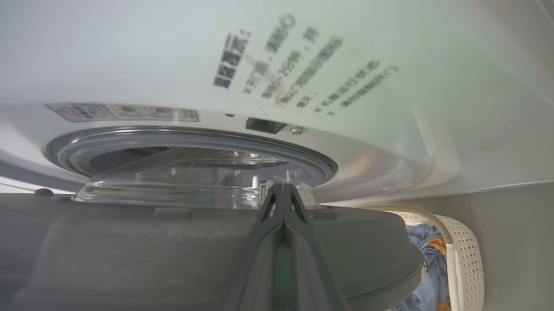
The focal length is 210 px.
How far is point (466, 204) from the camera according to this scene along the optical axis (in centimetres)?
41.1

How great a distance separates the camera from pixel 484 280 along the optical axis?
1.179 feet

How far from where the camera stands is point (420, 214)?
14.71 inches

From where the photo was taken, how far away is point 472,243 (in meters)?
0.352

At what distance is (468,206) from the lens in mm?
407

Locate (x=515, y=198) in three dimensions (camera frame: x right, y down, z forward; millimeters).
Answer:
(409, 75, 344)

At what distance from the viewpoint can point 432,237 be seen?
0.411 m

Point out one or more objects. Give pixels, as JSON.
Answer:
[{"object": "ajar washing machine door", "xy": [130, 250]}]

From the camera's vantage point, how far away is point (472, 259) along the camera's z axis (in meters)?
0.339

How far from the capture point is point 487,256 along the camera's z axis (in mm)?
367

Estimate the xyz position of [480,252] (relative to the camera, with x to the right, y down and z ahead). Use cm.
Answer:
(37.5, 17.9, 37.4)
